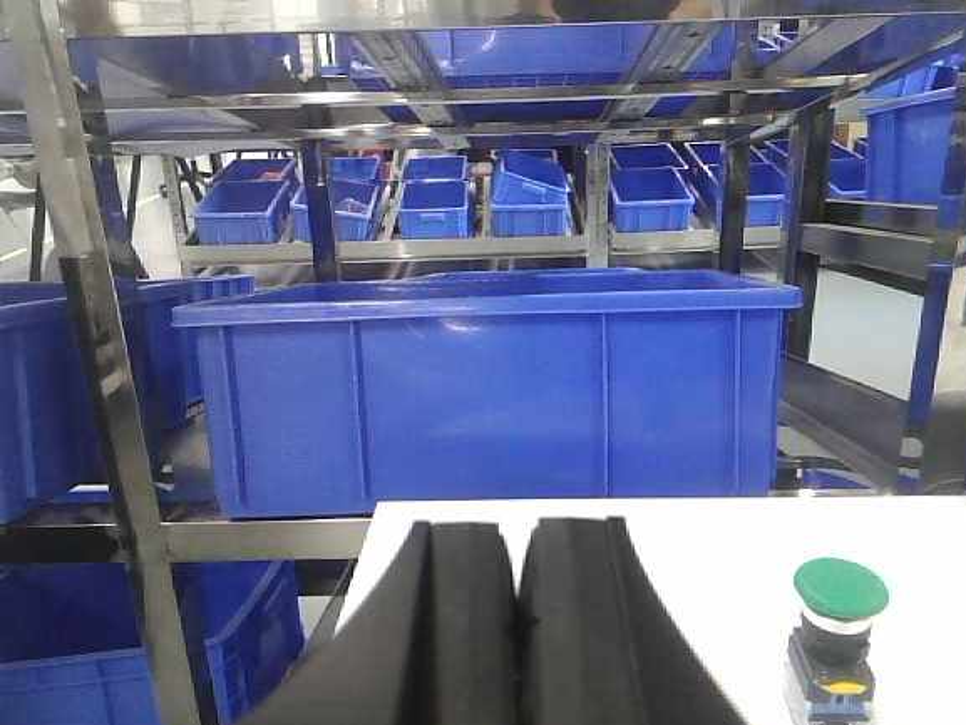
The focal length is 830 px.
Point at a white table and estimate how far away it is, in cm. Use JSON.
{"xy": [938, 555], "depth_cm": 48.4}
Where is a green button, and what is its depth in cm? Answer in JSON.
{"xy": [836, 647], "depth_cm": 35.2}
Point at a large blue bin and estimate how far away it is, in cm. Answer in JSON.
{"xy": [488, 394], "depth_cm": 61.8}
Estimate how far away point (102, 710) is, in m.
0.914
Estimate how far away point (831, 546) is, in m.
0.495
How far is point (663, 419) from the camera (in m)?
0.619
